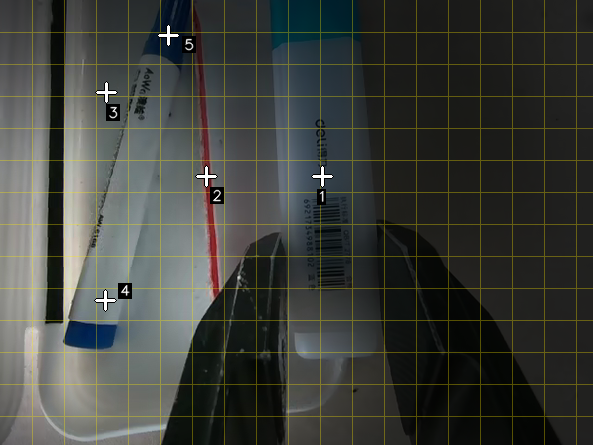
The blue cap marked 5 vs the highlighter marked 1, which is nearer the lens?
highlighter
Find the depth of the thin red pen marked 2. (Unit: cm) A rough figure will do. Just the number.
12
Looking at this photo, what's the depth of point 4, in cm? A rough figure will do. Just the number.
11
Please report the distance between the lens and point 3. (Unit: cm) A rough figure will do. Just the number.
13
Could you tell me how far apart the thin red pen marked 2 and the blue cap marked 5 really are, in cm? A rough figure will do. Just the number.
5
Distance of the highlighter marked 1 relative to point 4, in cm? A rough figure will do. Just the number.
8
